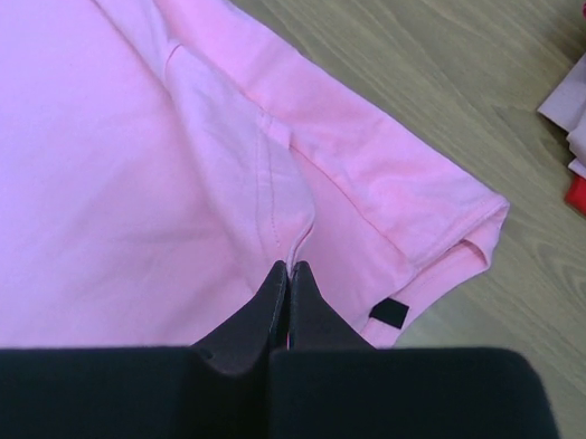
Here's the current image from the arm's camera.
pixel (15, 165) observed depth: 27.3 cm
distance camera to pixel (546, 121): 29.8 cm
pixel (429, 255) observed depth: 27.2 cm
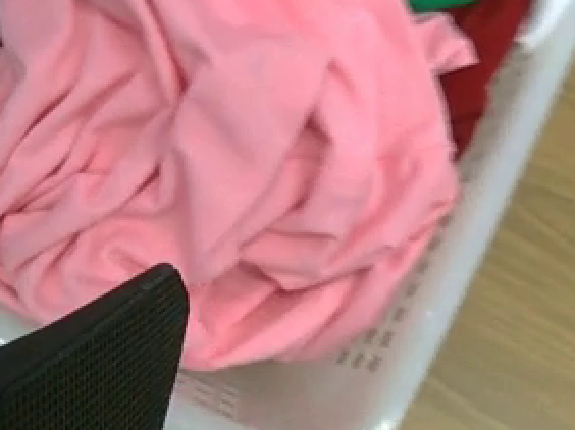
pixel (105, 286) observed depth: 27.5 cm
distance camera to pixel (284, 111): 26.4 cm
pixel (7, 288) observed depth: 28.1 cm
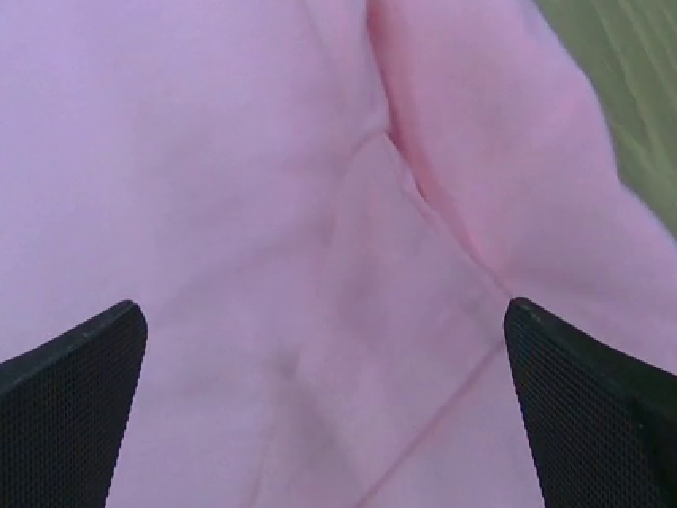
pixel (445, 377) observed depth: 23.0 cm
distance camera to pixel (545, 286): 21.5 cm
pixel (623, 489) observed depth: 8.9 cm
